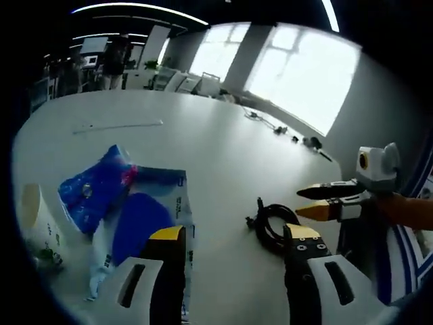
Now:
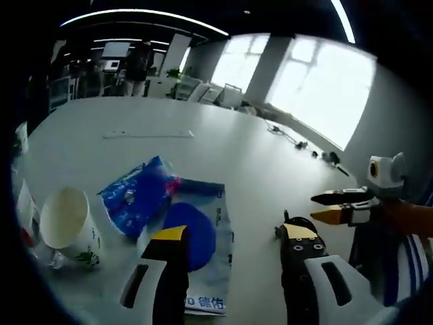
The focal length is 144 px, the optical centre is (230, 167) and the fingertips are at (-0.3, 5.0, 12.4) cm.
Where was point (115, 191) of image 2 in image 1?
[71, 185]
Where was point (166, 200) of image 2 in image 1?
[123, 191]
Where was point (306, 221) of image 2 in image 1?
[287, 210]
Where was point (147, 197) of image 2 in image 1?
[104, 189]
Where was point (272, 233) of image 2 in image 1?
[244, 224]
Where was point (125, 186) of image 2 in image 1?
[81, 178]
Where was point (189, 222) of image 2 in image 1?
[148, 214]
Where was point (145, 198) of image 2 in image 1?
[103, 191]
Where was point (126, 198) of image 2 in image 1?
[84, 191]
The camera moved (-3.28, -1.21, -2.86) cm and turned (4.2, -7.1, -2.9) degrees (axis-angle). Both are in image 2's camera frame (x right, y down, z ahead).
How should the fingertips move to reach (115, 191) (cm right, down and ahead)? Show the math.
Same point in image 1: (71, 185)
Lens distortion: too large to triangulate
Depth by eye ≈ 14.1 cm
Right of the camera ≈ -15.1 cm
Down from the camera ≈ 3.2 cm
Offset = (right, down, depth) - fingertips = (-15.1, 3.2, 14.1) - (-0.3, 5.0, 12.4) = (-14.8, -1.8, 1.7) cm
Between the fingers? no
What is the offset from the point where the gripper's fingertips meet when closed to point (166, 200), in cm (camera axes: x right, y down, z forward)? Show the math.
Same point in image 1: (123, 191)
Lens distortion: too large to triangulate
Depth by eye ≈ 19.6 cm
Right of the camera ≈ -9.7 cm
Down from the camera ≈ 4.9 cm
Offset = (right, down, depth) - fingertips = (-9.7, 4.9, 19.6) - (-0.3, 5.0, 12.4) = (-9.4, -0.1, 7.2) cm
Between the fingers? no
